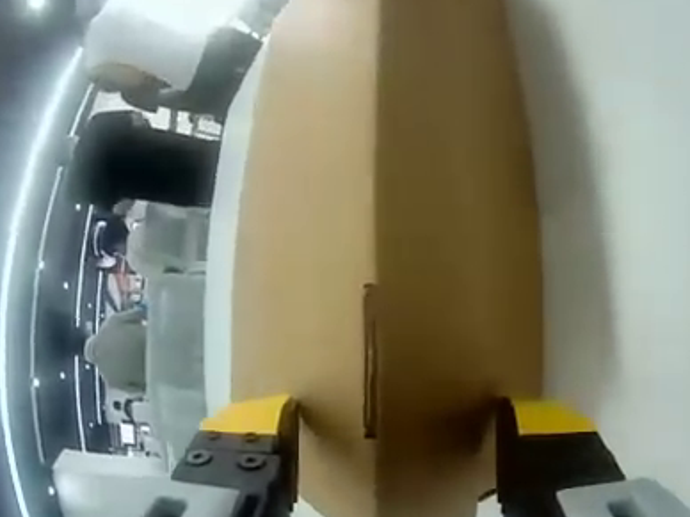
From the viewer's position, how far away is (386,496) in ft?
0.305

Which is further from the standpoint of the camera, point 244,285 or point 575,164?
point 244,285

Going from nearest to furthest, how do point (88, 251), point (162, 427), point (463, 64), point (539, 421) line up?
point (539, 421), point (463, 64), point (162, 427), point (88, 251)

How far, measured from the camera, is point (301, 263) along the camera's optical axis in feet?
0.443

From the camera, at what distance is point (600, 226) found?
125 millimetres

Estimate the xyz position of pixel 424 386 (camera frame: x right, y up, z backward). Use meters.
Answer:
(0.022, -0.037, -0.102)

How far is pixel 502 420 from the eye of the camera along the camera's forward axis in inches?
3.76

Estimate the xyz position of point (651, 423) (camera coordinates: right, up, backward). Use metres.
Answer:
(0.109, -0.064, -0.093)

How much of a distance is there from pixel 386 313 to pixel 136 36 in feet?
6.393

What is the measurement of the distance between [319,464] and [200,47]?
1.952 meters

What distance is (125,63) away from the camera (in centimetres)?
140.2

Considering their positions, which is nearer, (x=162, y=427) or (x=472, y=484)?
(x=472, y=484)

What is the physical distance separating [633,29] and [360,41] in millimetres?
123

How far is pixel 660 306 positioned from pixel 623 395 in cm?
3.7

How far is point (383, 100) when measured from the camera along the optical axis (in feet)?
0.365

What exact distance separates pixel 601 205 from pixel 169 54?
6.310 ft

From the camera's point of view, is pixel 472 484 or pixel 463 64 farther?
pixel 463 64

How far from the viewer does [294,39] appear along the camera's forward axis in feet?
0.603

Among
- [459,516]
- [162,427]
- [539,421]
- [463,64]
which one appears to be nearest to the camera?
[539,421]

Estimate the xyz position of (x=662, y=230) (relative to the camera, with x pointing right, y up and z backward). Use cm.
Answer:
(11.4, 0.9, -10.0)

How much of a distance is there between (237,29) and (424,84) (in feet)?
6.876

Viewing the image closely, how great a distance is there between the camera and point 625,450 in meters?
0.100

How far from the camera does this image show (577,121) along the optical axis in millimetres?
135
